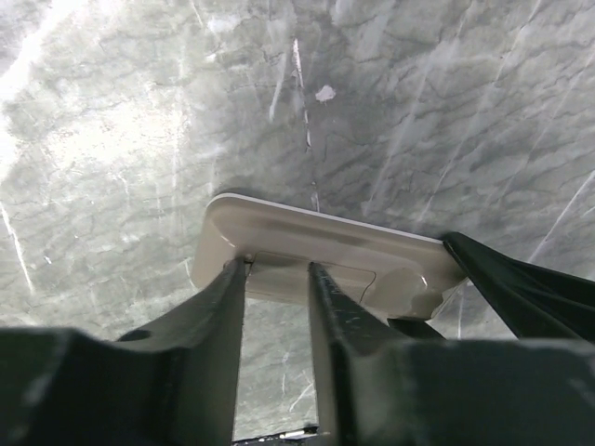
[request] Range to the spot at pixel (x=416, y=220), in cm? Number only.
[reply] 17.8
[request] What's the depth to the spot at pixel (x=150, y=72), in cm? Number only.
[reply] 12.5
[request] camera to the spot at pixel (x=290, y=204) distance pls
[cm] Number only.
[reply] 16.3
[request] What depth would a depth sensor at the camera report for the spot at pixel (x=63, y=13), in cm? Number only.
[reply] 11.2
